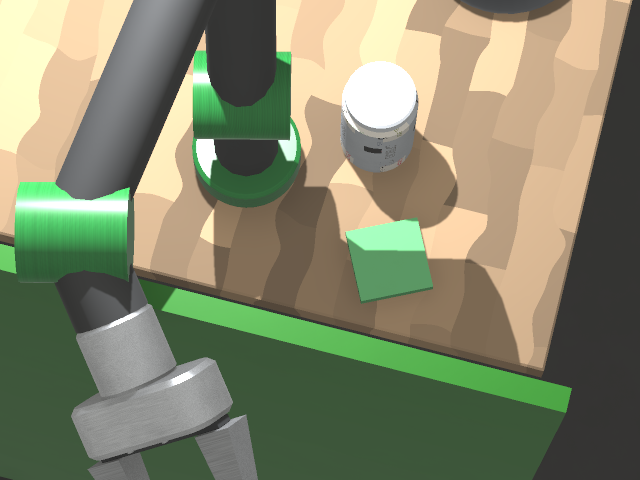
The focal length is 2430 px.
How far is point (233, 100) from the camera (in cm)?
205.9
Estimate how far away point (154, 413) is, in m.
1.81
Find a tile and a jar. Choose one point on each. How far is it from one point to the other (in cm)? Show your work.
Tile: pixel (389, 260), depth: about 223.4 cm
Jar: pixel (378, 116), depth: about 214.7 cm
Offset across the image: about 12.9 cm
Depth offset = 223.4 - 214.7 = 8.7 cm
Distance = sqrt(offset across the image^2 + depth offset^2) = sqrt(12.9^2 + 8.7^2) = 15.6 cm
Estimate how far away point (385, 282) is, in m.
2.23
